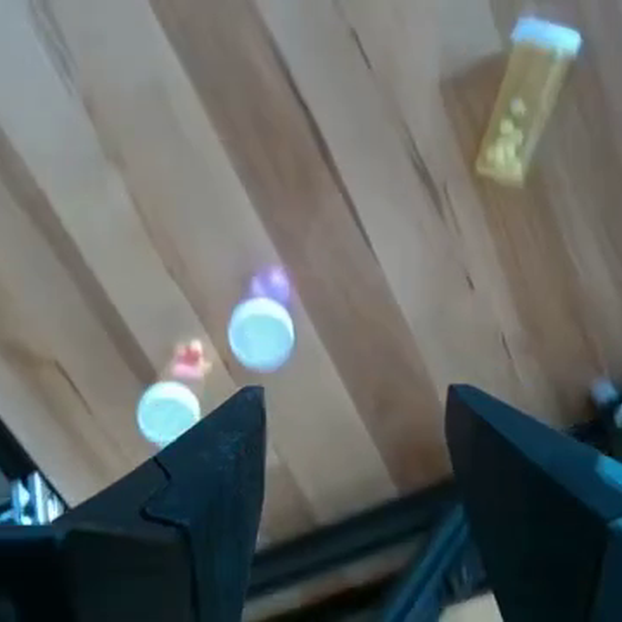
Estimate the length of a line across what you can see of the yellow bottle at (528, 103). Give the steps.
Physical size ~ 2.6 cm
Endpoints: (499, 91), (550, 112)
Size in the image = sqrt((550 - 499)**2 + (112 - 91)**2) = 55 px
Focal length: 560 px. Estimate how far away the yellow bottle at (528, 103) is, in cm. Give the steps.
Distance from the camera = focal length * physical size / size in the image = 560 * 2.6 / 55 = 26.5 cm
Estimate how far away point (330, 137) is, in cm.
26.2
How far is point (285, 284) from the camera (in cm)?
28.8
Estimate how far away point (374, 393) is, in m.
0.31
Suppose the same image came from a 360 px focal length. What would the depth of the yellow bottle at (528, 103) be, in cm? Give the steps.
Distance from the camera = focal length * physical size / size in the image = 360 * 2.6 / 55 = 17.0 cm
